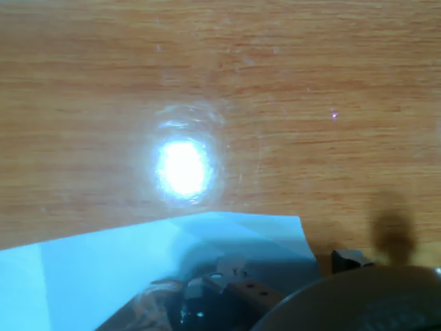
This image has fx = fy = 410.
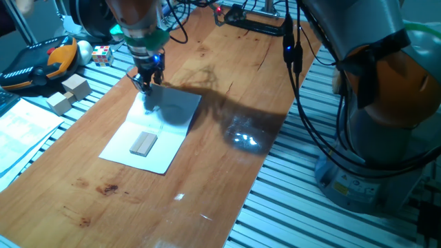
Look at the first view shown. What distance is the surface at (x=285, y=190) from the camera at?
25.0 centimetres
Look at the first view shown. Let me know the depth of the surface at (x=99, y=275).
23.6 centimetres
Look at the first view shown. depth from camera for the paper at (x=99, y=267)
23.6 centimetres
